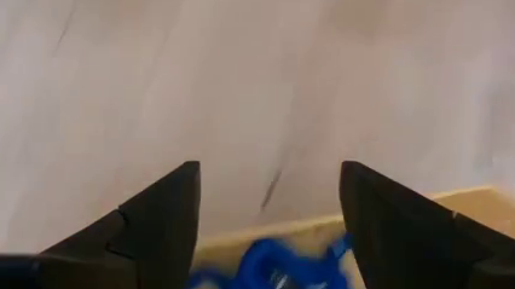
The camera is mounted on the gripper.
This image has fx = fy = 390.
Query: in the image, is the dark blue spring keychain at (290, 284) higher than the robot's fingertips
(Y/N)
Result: N
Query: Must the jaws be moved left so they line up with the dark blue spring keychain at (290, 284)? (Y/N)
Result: N
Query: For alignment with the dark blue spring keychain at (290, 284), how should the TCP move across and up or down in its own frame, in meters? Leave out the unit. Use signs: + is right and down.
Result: (0.03, 0.12)
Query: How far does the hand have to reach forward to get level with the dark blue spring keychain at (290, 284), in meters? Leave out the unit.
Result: 0.09
